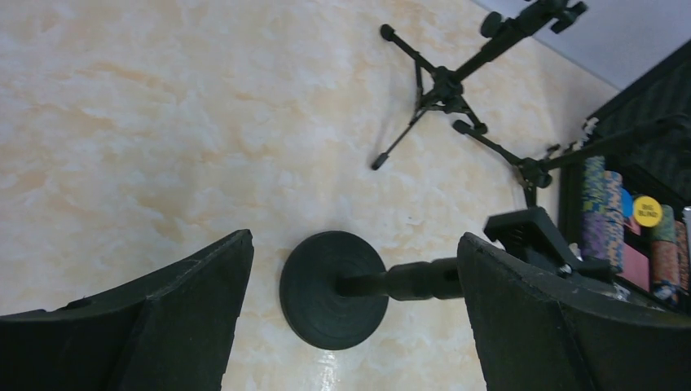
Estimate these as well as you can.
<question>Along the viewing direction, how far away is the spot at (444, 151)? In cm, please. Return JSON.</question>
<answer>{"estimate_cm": 45.4}</answer>
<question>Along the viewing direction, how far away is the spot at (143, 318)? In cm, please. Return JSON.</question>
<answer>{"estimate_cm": 7.4}</answer>
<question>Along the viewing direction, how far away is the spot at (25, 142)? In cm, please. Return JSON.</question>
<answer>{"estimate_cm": 26.1}</answer>
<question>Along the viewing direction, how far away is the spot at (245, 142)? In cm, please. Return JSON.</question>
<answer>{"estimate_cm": 33.8}</answer>
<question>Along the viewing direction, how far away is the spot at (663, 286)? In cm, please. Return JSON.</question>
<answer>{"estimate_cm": 54.4}</answer>
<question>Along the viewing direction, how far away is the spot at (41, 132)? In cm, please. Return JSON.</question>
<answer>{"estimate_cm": 26.7}</answer>
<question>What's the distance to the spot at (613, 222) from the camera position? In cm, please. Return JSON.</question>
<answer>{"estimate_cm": 51.2}</answer>
